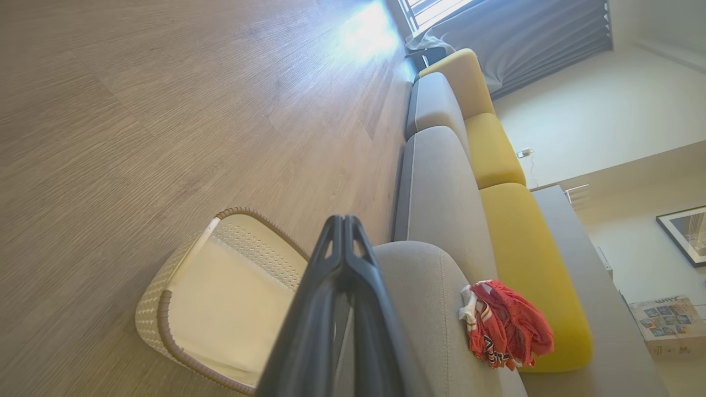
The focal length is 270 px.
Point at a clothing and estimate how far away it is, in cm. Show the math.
Pixel: (508, 328)
Endpoints: (469, 336), (539, 311)
Span in the image = √((539 − 469)² + (336 − 311)²) = 74 px
Physical span ≈ 15.0 cm
Distance = focal length × physical span / span in the image = 270 × 15.0 / 74 = 54.7 cm
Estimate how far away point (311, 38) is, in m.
1.165
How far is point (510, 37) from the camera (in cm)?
306.4
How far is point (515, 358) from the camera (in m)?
0.529
